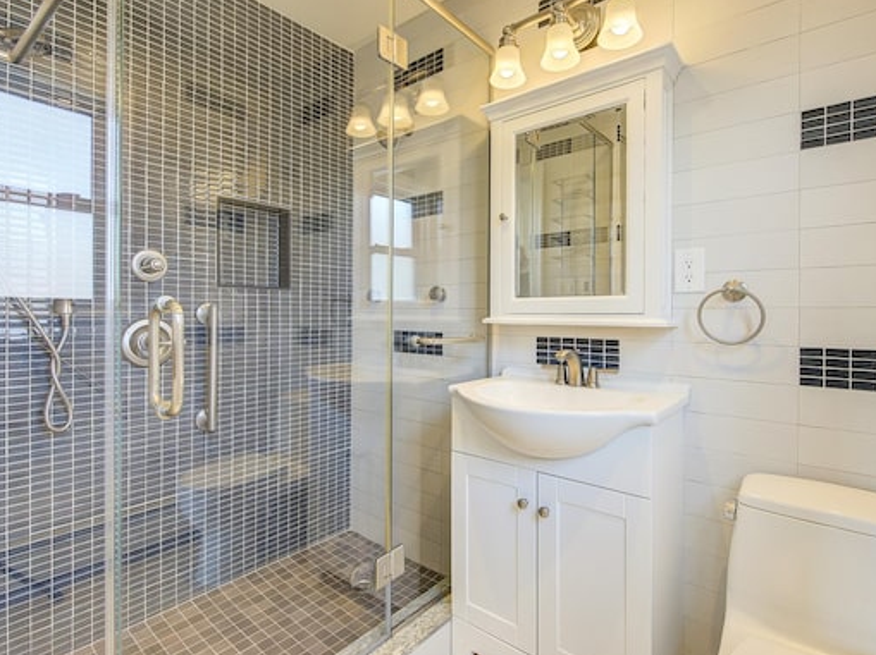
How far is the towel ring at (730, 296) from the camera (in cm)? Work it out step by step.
Edge pixels: (695, 313), (766, 313)
Actual size ≈ 19.7 cm
Size in the image = 766 - 695 = 71 px
Focal length ≈ 440 px
Distance from the camera = focal length × actual size / size in the image = 440 × 19.7 / 71 = 122.1 cm
